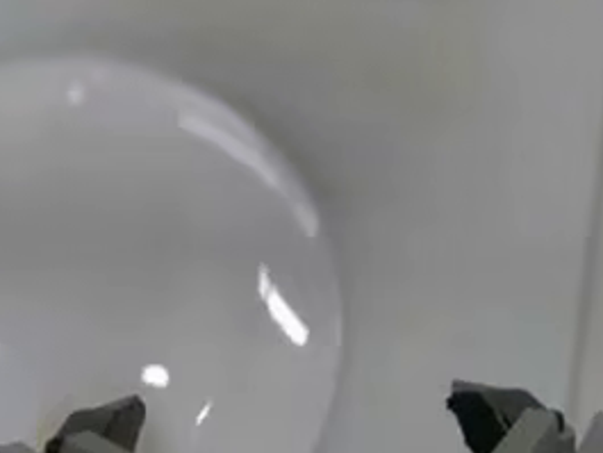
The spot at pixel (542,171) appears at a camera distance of 564 mm.
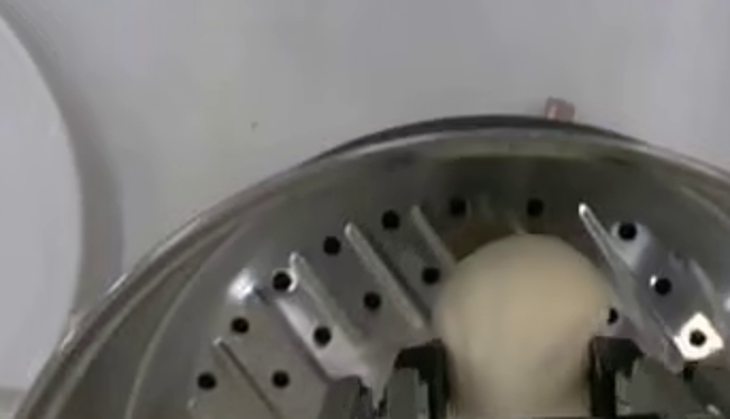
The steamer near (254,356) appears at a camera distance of 282 mm.
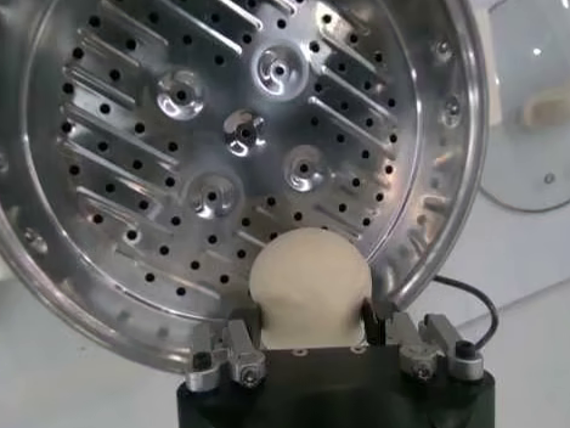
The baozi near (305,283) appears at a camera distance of 237 mm.
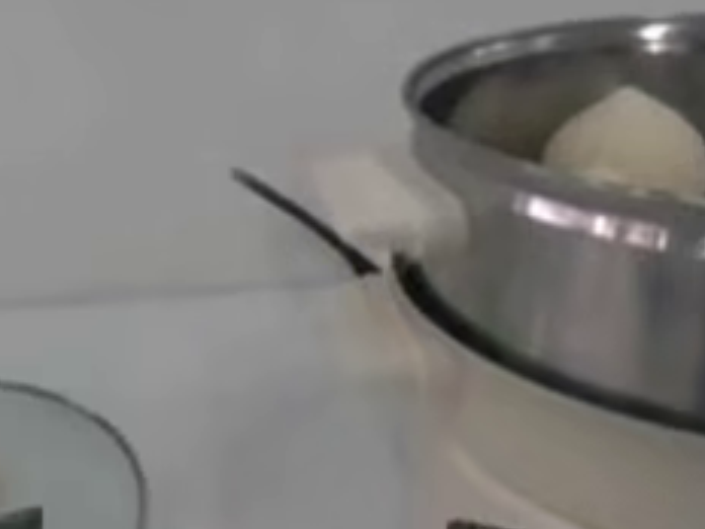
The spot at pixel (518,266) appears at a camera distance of 342 mm.
